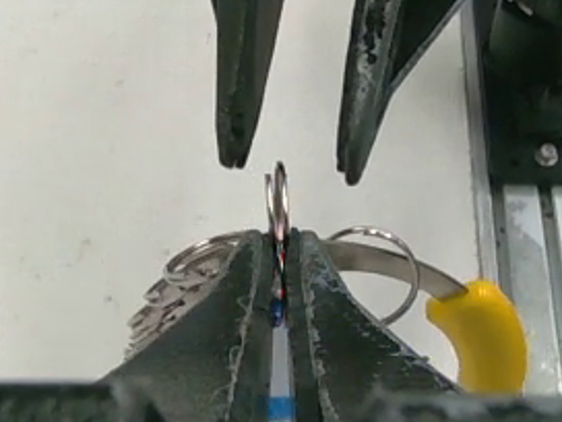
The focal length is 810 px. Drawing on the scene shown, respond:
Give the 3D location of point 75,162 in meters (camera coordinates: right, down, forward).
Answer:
(-0.134, -0.032, 0.527)

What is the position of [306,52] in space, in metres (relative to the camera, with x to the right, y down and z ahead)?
(0.018, -0.112, 0.568)

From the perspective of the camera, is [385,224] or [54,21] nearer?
[385,224]

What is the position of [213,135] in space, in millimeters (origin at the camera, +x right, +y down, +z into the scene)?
(-44, -50, 533)

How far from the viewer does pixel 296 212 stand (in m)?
0.500

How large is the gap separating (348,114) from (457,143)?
38.3cm

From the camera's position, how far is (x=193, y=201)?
0.507 metres

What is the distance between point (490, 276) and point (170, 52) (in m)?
0.271

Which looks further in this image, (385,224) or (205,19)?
(205,19)

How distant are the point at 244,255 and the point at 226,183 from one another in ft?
1.272

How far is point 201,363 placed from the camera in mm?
87

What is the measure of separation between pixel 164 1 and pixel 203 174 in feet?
0.534

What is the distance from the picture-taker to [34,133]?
0.541 metres

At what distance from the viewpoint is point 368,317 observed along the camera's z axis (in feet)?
0.334

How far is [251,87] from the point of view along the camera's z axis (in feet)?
0.526

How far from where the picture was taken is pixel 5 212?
51.0cm

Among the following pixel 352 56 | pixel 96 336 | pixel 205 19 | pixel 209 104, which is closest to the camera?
pixel 352 56

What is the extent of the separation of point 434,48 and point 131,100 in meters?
0.215

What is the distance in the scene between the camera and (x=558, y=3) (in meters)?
0.438

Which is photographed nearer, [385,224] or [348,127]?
[348,127]

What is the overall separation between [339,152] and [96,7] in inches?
19.32

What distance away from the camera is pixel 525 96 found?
52.5 cm

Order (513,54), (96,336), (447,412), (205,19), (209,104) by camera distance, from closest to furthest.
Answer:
(447,412) < (96,336) < (513,54) < (209,104) < (205,19)
